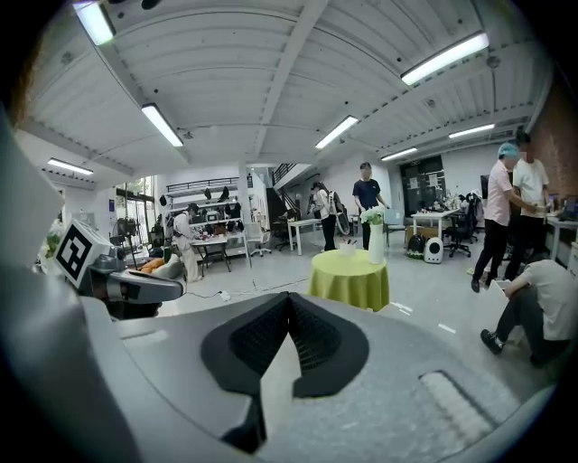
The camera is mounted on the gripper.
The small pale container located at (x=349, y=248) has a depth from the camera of 3.0 ft.
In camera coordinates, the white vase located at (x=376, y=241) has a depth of 2.3 ft.
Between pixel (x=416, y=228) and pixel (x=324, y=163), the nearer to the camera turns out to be pixel (x=416, y=228).
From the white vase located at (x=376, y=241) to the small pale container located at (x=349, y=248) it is 0.7 ft.
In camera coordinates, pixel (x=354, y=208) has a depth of 14.5 ft.
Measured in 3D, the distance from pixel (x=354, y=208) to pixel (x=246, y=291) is 13.8 ft.
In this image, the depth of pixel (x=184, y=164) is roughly 10.0 ft.
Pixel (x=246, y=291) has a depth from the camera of 5.7 ft.
